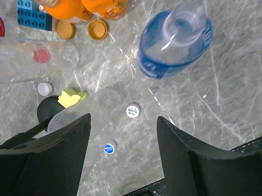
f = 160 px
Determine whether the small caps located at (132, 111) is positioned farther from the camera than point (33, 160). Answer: yes
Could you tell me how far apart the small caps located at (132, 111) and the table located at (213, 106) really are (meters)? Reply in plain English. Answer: Taking depth into account, the small caps located at (132, 111) and the table located at (213, 106) are 0.168 m apart.
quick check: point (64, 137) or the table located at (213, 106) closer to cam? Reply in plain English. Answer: From the camera's viewpoint, the closer of point (64, 137) and the table located at (213, 106) is point (64, 137).
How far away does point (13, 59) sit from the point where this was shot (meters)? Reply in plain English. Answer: Looking through the camera, point (13, 59) is about 0.204 m away.
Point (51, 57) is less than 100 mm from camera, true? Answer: no
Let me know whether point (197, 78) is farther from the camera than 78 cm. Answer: no
